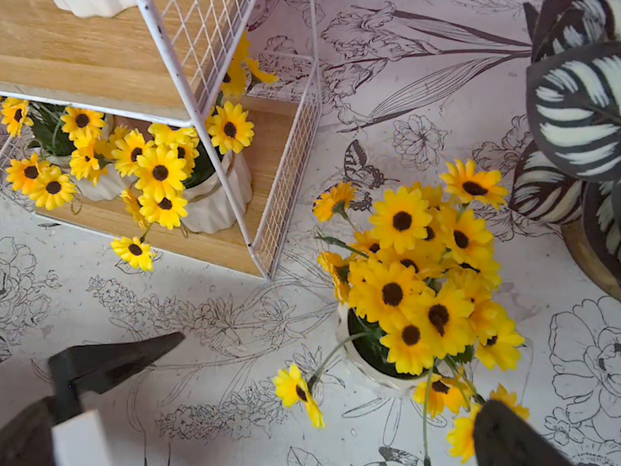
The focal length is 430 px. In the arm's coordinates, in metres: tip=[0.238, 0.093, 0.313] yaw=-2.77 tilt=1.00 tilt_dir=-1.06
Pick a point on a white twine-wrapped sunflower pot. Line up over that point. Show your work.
White twine-wrapped sunflower pot: at (210, 212)
Spot straight below the gripper: (344, 445)
Gap right in the picture ≈ -0.106 m
Gap up in the picture ≈ 0.178 m
Picture right, in the arm's axes = (cos(yaw), sin(yaw)) = (cos(-2.77), sin(-2.77)) = (-0.932, -0.363)
Picture up, in the arm's axes = (-sin(yaw), cos(yaw)) = (0.363, -0.932)
Move = gap right · picture right + gap up · picture up = -0.106 · (-0.932, -0.363) + 0.178 · (0.363, -0.932) = (0.163, -0.127) m
New position = tip + move = (0.238, 0.093) + (0.163, -0.127) = (0.401, -0.034) m
Distance to move = √(0.163² + (-0.127)²) = 0.207 m
Already lined up (within 0.02 m)? 0.207 ≥ 0.02, so no
